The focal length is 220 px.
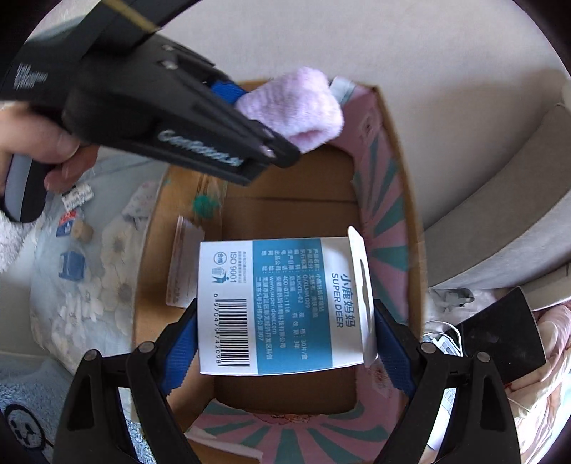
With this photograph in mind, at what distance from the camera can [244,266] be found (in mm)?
100

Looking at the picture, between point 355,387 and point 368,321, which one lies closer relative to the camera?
point 368,321

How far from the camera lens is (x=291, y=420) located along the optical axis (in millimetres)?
133

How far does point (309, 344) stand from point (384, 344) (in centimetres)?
3.4

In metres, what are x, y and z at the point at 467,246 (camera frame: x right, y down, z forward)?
(0.269, 0.008, 0.239)

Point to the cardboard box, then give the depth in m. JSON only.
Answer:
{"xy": [410, 200], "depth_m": 0.115}

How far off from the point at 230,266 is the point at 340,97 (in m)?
0.18

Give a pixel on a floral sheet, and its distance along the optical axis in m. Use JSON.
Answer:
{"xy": [107, 257], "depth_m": 0.219}

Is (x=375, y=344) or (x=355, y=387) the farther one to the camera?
(x=355, y=387)

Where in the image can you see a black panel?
(500, 336)

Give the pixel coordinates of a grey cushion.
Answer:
(500, 214)

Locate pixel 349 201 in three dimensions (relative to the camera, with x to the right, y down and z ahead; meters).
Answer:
(0.065, -0.040, 0.211)

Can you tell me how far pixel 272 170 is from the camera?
0.741ft

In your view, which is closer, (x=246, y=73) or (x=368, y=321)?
(x=368, y=321)

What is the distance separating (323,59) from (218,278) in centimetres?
20.0

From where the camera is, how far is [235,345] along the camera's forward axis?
0.280 ft

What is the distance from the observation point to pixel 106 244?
0.23 meters

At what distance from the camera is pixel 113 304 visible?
199mm

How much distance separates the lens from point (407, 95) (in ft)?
0.52

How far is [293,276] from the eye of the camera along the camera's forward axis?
99 millimetres

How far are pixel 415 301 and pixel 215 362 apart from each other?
0.10 meters
